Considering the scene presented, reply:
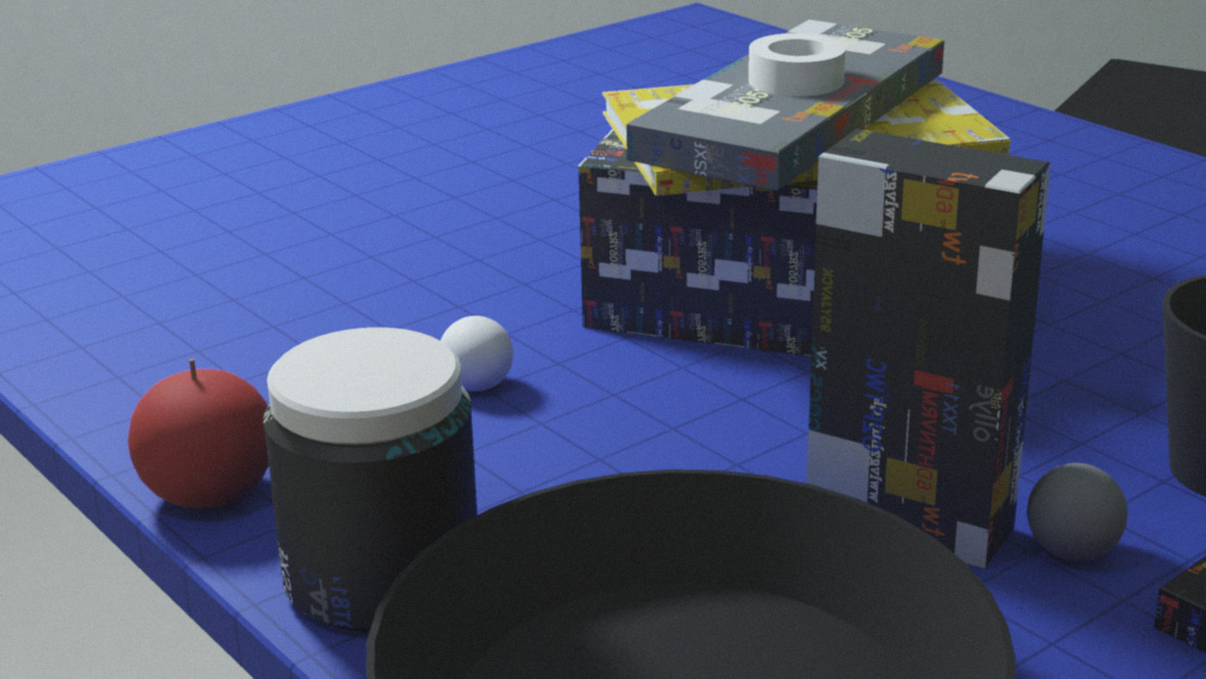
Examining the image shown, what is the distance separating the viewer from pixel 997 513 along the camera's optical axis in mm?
773

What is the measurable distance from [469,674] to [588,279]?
32.6 cm

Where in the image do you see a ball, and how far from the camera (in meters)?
(1077, 512), 0.756 meters

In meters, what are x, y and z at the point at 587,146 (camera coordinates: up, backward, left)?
(0.137, -1.264, 0.011)

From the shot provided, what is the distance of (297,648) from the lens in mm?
734

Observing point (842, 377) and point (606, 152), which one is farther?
point (606, 152)

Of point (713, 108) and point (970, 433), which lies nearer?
point (970, 433)

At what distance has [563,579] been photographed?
753mm

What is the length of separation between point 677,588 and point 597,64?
75.4 cm

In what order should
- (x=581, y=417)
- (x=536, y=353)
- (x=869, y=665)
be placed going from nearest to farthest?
1. (x=869, y=665)
2. (x=581, y=417)
3. (x=536, y=353)

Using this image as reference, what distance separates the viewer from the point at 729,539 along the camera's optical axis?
76.3 cm

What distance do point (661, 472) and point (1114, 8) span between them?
129.97 inches

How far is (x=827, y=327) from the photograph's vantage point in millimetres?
769

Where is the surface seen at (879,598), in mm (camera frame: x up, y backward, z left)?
(-106, -727, -114)

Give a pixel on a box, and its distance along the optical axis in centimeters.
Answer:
(925,332), 74.4 centimeters

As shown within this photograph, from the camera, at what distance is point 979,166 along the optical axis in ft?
2.368

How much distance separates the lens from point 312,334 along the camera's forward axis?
39.31 inches

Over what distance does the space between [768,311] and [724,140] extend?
0.374 feet

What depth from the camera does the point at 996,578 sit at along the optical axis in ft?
2.525
